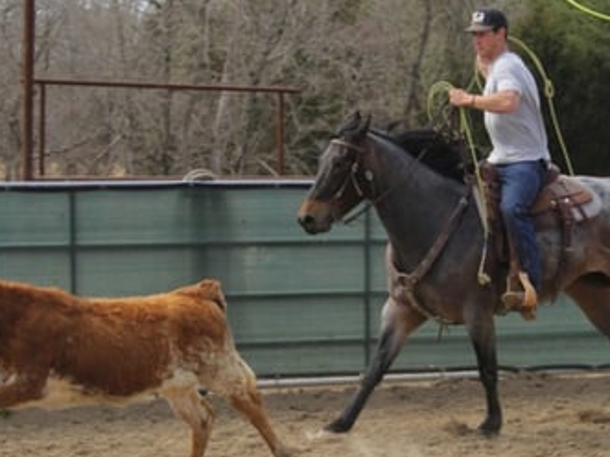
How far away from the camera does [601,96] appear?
108 feet

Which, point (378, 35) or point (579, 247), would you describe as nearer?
point (579, 247)

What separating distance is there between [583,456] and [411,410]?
2298 mm

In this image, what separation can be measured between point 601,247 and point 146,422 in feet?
10.6

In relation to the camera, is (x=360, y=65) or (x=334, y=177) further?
(x=360, y=65)

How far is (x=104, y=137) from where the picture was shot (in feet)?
90.3

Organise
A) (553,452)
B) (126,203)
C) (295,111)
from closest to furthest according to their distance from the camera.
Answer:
(553,452) → (126,203) → (295,111)

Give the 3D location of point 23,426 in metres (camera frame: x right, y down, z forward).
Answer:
(-1.85, 1.30, 10.02)

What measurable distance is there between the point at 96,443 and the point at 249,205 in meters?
2.77

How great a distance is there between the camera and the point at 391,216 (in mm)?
9258

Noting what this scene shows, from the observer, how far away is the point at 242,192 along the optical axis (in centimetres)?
1148

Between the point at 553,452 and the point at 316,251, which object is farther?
the point at 316,251

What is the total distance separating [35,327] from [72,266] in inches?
143

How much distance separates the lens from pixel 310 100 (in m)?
31.7

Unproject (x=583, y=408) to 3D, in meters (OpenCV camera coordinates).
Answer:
(1.97, 1.27, 10.54)

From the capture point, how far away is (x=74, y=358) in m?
7.39

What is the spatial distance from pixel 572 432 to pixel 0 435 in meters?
3.62

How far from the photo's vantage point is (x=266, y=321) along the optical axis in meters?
11.5

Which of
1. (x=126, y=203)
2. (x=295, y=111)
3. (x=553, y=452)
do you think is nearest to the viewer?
(x=553, y=452)

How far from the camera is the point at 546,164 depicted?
367 inches

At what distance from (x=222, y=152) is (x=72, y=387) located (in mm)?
20739

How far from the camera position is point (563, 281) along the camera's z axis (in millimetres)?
9564

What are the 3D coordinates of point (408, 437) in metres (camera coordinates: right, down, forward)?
(0.64, 1.29, 9.29)
